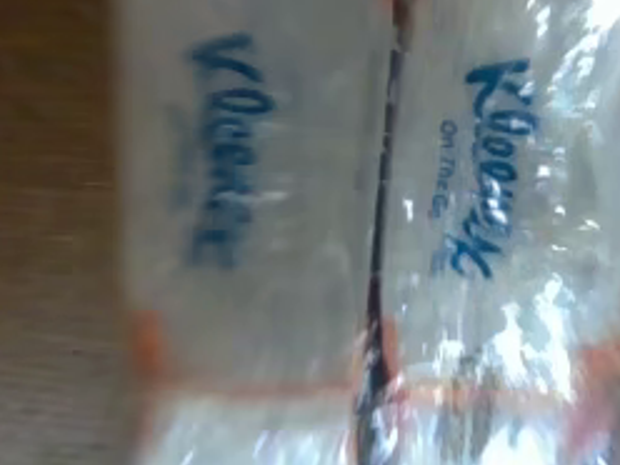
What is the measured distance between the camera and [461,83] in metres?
0.08

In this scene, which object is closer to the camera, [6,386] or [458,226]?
[458,226]

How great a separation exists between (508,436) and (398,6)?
5.2cm

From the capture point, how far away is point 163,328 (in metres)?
0.09

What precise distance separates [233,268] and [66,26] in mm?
84

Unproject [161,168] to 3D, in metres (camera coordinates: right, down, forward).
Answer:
(-0.015, -0.006, 0.086)

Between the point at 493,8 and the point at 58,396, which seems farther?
the point at 58,396

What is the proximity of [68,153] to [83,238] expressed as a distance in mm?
17

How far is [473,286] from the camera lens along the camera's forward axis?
0.291 ft

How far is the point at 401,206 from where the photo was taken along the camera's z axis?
0.09m

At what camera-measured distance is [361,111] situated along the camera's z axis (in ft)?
0.27

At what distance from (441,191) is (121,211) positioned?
0.09 m

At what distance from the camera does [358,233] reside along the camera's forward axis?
0.09m

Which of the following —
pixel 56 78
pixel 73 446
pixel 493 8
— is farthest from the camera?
pixel 73 446

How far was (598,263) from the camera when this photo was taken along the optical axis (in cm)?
8.9

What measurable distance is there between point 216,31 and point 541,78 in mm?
32

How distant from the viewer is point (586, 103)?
0.08 metres

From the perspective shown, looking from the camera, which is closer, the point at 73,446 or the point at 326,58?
the point at 326,58

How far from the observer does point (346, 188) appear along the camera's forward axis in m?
0.08

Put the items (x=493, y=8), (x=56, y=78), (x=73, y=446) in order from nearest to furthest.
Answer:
(x=493, y=8) < (x=56, y=78) < (x=73, y=446)

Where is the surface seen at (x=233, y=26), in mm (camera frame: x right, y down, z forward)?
(-7, -20, 80)

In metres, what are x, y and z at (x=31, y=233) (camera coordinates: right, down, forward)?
(-0.054, 0.001, 0.164)
